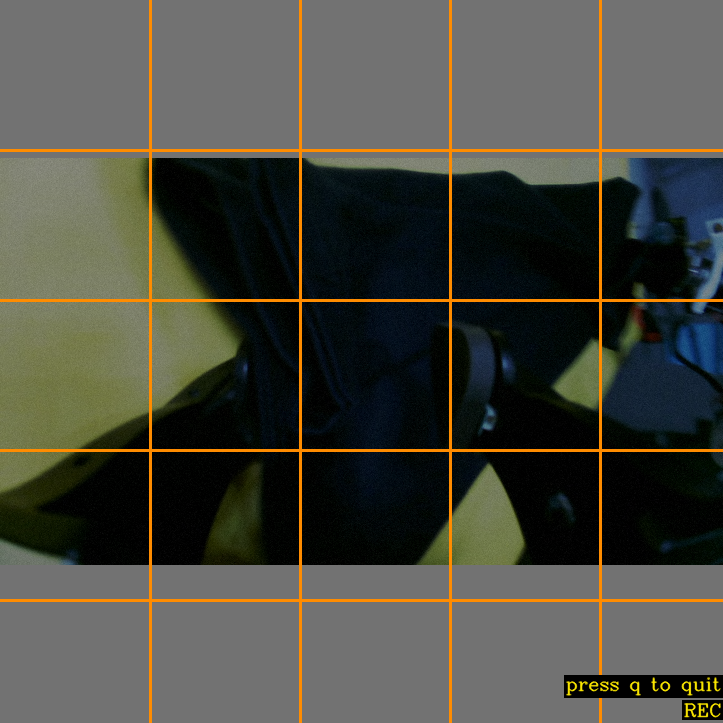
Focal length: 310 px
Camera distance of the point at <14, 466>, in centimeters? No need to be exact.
9 cm
